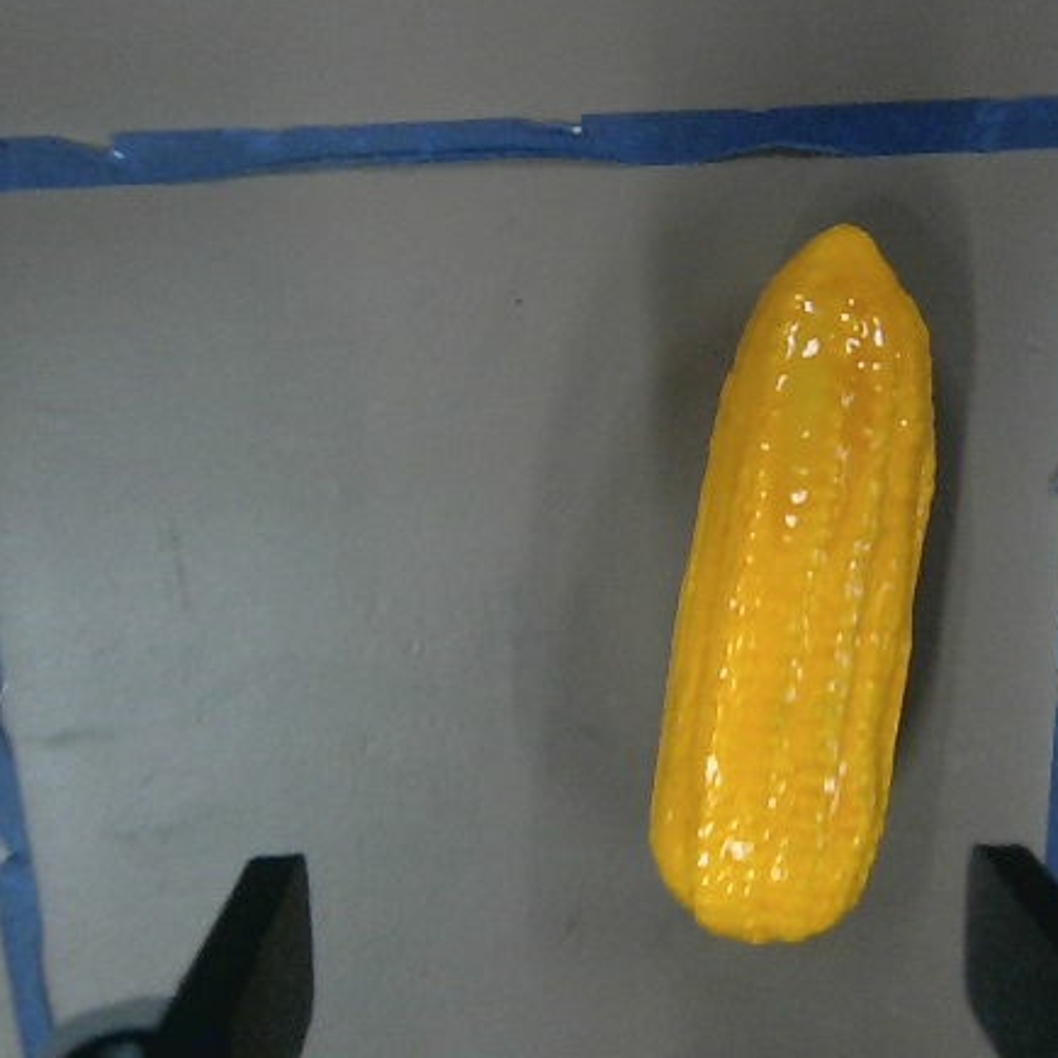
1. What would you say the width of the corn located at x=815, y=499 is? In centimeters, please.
About 4.1 centimeters across.
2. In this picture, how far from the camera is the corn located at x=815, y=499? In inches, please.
Roughly 7.7 inches from the viewpoint.
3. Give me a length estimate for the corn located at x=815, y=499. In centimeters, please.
13.3 centimeters, roughly.
